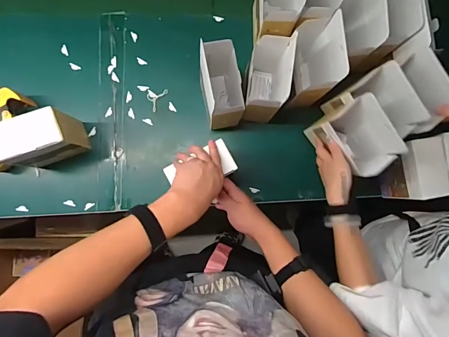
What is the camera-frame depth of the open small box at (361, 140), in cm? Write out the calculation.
Opposite edges: (311, 143), (377, 100)
True span parallel to the image plane: about 15.5 cm
Apparent span = sqrt((377 - 311)^2 + (143 - 100)^2) = 79 px
Focal length: about 350 px
Depth = focal length * true span / apparent span = 350 * 15.5 / 79 = 68.7 cm
